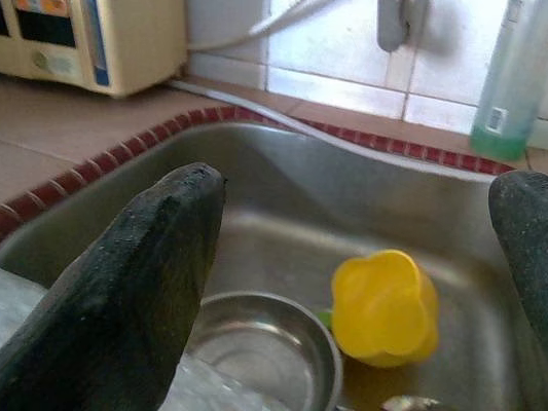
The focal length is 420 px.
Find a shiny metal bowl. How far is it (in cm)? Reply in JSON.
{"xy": [259, 338], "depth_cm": 39.9}
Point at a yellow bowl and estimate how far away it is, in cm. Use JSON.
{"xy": [385, 324], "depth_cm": 39.3}
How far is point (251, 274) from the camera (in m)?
0.477
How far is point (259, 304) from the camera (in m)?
0.411
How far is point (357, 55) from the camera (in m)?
0.519
